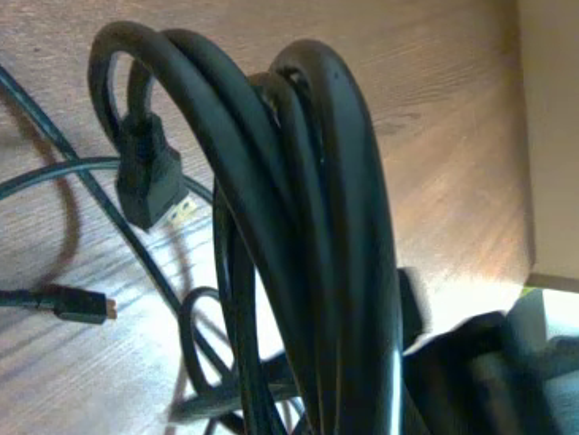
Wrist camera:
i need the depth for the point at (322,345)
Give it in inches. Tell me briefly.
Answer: Looking through the camera, the point at (322,345) is about 2.7 inches away.
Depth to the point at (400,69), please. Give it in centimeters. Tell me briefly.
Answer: The z-distance from the camera to the point at (400,69) is 48.3 centimeters.
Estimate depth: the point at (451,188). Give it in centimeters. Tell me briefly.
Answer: The camera sees the point at (451,188) at a depth of 58.0 centimeters.
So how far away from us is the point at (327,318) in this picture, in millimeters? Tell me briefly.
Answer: The point at (327,318) appears at a camera distance of 67 millimeters.
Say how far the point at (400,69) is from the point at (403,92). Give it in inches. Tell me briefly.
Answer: The straight-line distance between the point at (400,69) and the point at (403,92) is 0.9 inches.
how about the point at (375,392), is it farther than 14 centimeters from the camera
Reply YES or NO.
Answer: NO
